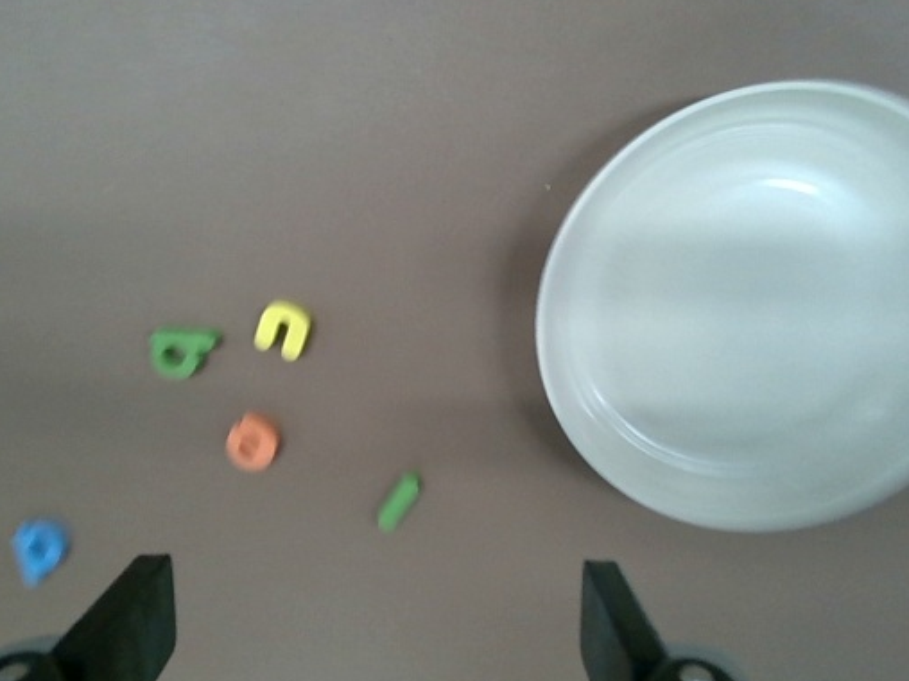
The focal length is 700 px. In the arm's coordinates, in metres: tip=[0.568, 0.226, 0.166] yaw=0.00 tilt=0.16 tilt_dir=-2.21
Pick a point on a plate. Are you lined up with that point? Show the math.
Plate: at (770, 298)
Where the gripper would land: (439, 356)
Gap right in the picture: about 0.151 m
Gap up in the picture: about 0.032 m
Picture right, in the arm's axes = (cos(yaw), sin(yaw)) = (cos(0.00), sin(0.00)) = (1.000, 0.000)
Picture up, in the arm's axes = (-sin(yaw), cos(yaw)) = (0.000, 1.000)
Move = gap right * picture right + gap up * picture up = 0.151 * (1.000, 0.000) + 0.032 * (0.000, 1.000) = (0.151, 0.032) m
New position = tip + move = (0.568, 0.226) + (0.151, 0.032) = (0.719, 0.258) m
Distance to move = sqrt(0.151^2 + 0.032^2) = 0.154 m
Lined up (within 0.02 m)? 0.154 >= 0.02, so no
